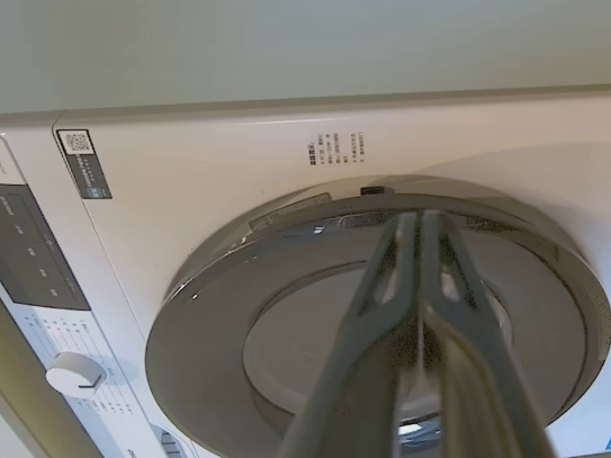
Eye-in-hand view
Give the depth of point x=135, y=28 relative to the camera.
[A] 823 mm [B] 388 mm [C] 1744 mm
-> B
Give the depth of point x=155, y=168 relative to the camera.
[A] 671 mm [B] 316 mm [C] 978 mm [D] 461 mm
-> D
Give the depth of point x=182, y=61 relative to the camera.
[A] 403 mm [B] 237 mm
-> A
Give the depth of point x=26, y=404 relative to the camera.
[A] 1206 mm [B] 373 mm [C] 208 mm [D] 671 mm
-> D
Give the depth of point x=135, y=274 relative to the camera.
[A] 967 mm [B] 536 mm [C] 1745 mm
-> B
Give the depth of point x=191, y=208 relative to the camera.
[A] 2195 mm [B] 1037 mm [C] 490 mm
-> C
